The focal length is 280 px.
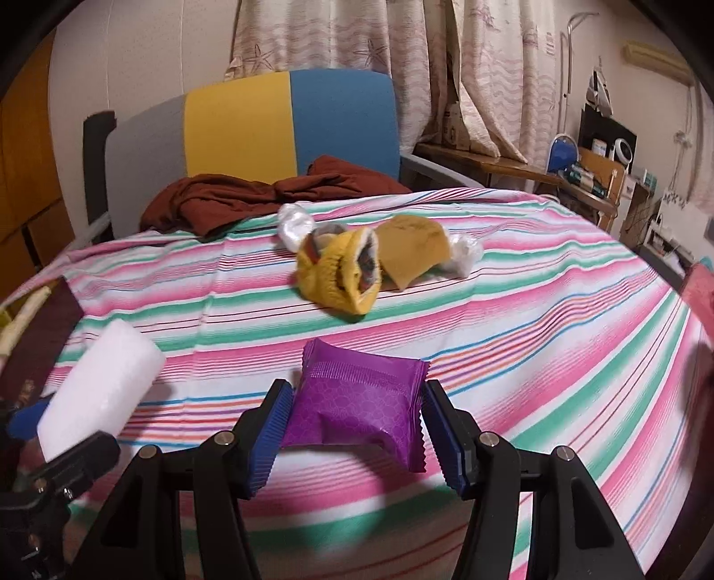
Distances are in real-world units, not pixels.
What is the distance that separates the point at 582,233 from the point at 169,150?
1.160 meters

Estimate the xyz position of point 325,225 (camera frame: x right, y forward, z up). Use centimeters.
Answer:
(-2.3, 19.6, 6.5)

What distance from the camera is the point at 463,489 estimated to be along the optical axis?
6.2 centimetres

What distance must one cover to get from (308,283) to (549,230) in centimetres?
40.2

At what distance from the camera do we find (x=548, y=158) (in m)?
1.168

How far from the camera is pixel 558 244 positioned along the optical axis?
12.53 inches

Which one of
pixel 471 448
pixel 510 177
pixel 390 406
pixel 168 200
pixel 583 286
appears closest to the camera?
pixel 471 448

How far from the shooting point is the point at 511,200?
17.43 inches

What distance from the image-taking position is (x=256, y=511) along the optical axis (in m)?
0.092

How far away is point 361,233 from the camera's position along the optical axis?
7.43 inches

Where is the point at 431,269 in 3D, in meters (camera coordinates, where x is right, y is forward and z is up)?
(0.071, 0.250, 0.040)

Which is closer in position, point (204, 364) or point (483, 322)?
point (204, 364)

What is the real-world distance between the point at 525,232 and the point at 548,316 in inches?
8.00

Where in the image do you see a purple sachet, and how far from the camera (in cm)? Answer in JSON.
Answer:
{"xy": [357, 406], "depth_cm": 9.9}

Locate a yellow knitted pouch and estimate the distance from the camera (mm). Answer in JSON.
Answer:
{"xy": [339, 272], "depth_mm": 186}

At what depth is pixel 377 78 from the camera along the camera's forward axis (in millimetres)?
721

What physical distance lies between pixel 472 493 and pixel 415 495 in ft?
0.163

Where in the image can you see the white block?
(101, 393)

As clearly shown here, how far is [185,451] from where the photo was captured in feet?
0.221

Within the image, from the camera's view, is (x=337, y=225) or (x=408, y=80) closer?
(x=337, y=225)
